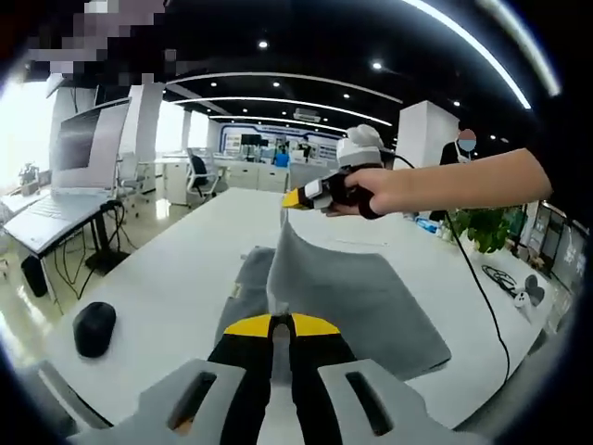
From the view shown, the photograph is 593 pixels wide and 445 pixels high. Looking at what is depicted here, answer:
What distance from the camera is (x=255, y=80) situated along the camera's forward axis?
3.693 metres

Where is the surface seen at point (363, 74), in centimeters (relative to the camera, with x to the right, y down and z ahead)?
(138.2, -282.0, 267.2)

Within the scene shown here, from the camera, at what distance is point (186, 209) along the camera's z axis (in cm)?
294.0

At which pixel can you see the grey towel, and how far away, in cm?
(361,306), 31.3 cm

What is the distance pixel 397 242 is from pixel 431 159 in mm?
3177

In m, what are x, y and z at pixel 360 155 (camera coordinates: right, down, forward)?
(0.103, -0.101, 0.258)

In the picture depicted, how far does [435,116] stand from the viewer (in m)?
2.432

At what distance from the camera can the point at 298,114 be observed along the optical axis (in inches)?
197.01

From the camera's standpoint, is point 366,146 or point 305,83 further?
point 305,83

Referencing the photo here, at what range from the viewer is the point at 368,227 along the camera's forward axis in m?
0.764

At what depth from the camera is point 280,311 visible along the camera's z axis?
11.9 centimetres

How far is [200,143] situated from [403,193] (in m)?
6.324

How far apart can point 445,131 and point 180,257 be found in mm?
4179

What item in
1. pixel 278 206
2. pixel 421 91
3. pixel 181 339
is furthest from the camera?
pixel 421 91

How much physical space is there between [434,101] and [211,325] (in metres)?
4.649

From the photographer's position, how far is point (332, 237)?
0.609 meters

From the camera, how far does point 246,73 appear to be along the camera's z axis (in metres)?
3.166

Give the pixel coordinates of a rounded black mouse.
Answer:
(94,327)

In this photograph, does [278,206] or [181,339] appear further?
[278,206]
